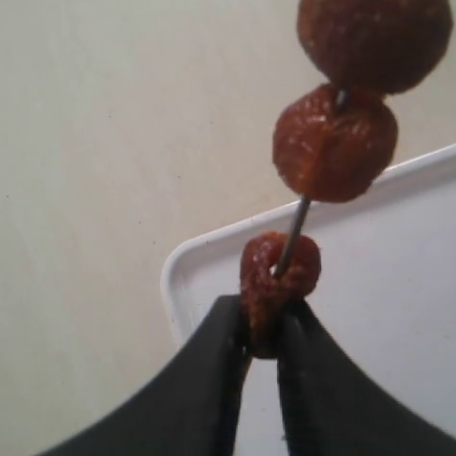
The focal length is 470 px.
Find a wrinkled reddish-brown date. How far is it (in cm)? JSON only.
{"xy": [265, 292], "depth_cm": 11.1}
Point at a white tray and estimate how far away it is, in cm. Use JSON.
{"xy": [442, 292], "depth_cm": 27.3}
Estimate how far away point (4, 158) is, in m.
0.37
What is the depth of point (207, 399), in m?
0.07
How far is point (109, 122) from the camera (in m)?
0.34
